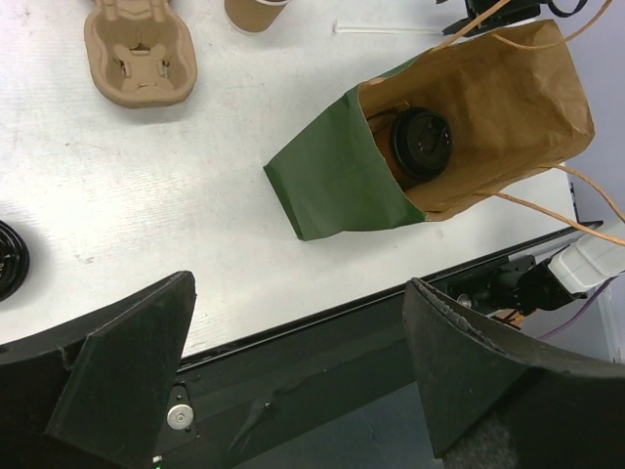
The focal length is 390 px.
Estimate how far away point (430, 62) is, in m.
0.329
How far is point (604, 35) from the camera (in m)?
0.672
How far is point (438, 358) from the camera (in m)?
0.107
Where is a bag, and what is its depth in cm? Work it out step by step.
Location: (513, 103)
Endpoints: (285, 209), (574, 67)
Apparent span = sqrt((574 - 285)^2 + (209 - 67)^2) = 322 px
Actual span ≈ 32.8 cm
Depth = focal length * actual span / apparent span = 390 * 32.8 / 322 = 39.7 cm
